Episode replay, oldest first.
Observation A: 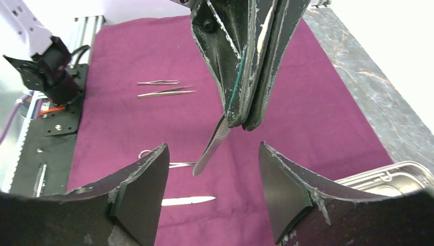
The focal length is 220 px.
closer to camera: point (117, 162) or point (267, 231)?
Point (267, 231)
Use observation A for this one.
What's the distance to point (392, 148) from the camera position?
Approximately 43.6 centimeters
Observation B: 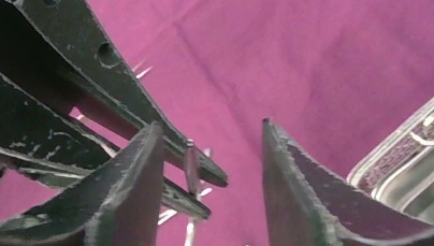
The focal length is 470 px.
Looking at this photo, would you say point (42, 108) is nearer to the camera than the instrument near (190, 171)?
Yes
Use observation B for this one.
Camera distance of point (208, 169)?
Approximately 19.6 centimeters
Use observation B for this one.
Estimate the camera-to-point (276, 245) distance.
Approximately 11.4 centimeters
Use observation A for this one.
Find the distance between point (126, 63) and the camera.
Approximately 55.5 centimeters
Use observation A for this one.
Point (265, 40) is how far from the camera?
Approximately 11.2 centimeters
